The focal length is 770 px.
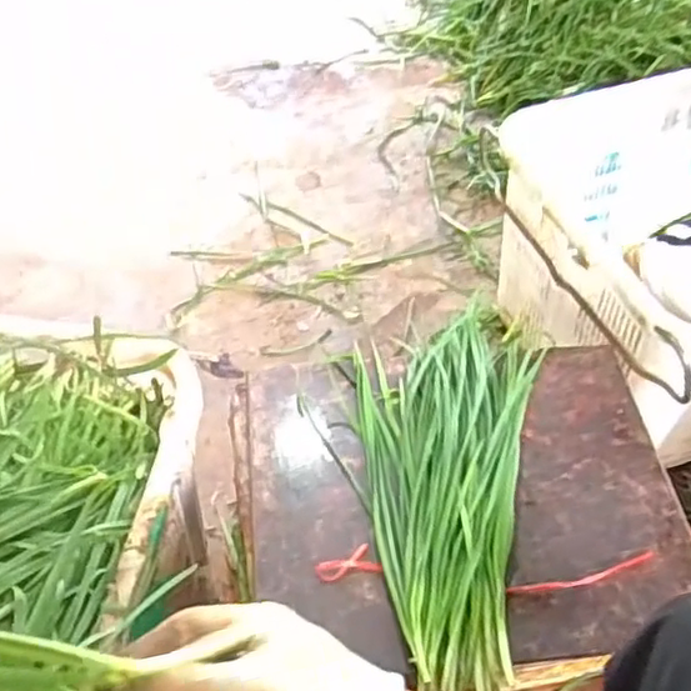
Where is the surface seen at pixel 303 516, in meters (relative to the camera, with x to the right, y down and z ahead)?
(-0.043, 0.176, 0.780)

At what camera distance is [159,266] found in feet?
4.70

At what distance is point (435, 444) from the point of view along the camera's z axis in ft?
2.66

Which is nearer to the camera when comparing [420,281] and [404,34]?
[420,281]

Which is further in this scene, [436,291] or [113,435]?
[436,291]

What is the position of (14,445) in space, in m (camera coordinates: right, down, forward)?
(-0.319, 0.097, 0.745)

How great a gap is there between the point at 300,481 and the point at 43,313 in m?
0.77

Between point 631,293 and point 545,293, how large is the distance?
0.732ft

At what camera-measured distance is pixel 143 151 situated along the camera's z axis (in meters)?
1.69

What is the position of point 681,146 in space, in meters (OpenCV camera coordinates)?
(0.520, -0.306, 1.203)

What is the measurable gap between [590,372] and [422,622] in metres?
0.38

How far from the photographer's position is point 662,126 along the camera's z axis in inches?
46.02

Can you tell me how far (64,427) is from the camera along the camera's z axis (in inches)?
30.15

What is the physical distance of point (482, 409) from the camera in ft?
2.69

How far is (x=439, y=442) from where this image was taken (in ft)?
2.66

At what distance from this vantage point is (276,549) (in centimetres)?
75.1

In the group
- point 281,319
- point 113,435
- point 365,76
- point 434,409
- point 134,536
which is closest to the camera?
point 134,536

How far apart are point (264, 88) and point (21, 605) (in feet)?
4.73

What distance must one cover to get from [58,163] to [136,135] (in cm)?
17.7

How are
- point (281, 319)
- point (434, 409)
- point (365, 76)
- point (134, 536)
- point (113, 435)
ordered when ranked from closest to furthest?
1. point (134, 536)
2. point (113, 435)
3. point (434, 409)
4. point (281, 319)
5. point (365, 76)

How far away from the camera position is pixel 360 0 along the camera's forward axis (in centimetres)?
212.3

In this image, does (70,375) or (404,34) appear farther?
(404,34)

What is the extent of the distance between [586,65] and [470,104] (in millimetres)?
248
